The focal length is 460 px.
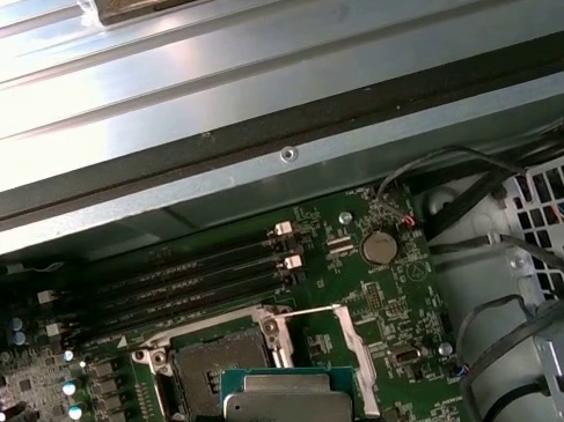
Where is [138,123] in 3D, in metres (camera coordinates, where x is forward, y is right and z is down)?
(0.306, -0.096, -0.059)

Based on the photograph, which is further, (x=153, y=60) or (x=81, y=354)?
(x=153, y=60)

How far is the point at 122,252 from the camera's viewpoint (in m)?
0.279

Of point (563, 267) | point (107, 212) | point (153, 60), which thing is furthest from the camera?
point (153, 60)

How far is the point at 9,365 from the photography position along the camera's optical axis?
26.9 cm

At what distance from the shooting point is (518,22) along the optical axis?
12.59 inches

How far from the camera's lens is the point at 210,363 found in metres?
0.271

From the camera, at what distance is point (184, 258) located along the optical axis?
28.1 cm

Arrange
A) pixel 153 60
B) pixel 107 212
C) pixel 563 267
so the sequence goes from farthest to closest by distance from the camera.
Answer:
pixel 153 60 → pixel 563 267 → pixel 107 212

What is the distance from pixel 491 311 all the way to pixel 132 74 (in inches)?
11.17

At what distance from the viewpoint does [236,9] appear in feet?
1.044

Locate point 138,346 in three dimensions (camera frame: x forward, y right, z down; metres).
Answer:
(0.273, -0.089, 0.084)

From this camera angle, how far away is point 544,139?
0.271 meters

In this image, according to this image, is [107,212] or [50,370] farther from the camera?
[50,370]

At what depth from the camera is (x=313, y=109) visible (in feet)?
0.467

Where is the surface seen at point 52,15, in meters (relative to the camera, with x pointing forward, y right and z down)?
(0.315, -0.159, -0.136)

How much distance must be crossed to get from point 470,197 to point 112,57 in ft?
0.835

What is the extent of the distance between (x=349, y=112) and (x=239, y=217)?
0.149 metres

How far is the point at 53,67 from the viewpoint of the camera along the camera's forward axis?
31.0 centimetres

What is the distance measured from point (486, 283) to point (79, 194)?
260 millimetres

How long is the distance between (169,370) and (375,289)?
13.6cm

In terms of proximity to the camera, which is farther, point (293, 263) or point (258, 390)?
point (293, 263)
